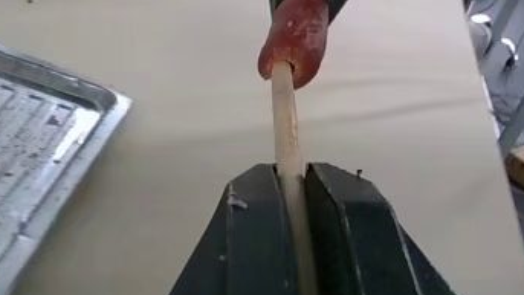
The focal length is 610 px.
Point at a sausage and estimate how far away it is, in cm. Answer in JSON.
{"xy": [301, 19], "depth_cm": 15.9}
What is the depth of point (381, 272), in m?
0.067
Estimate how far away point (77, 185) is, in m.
0.215
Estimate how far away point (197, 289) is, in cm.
6.9
